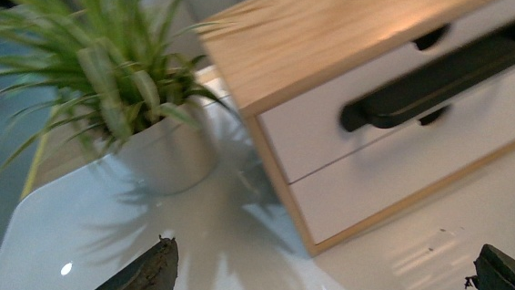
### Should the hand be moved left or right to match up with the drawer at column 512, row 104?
For the drawer at column 512, row 104, it's right.

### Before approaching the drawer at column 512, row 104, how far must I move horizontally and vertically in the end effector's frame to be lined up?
Move 23.5 cm right and 5.9 cm down.

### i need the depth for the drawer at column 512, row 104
I'd say 39.5 cm.

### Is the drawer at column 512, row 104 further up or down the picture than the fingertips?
The drawer at column 512, row 104 is further up in the picture.

